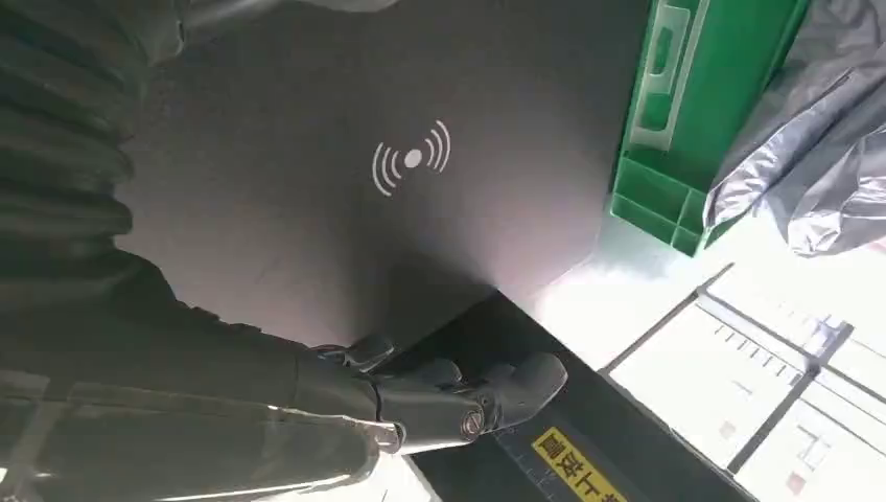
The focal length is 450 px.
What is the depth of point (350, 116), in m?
0.206
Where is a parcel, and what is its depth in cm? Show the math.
Location: (826, 158)
Endpoints: (794, 40), (794, 252)
Apparent size = 252 - 40 = 212 px
True size ≈ 13.6 cm
Distance = focal length × true size / apparent size = 450 × 13.6 / 212 = 28.9 cm
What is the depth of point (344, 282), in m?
0.268
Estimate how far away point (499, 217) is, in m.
0.334
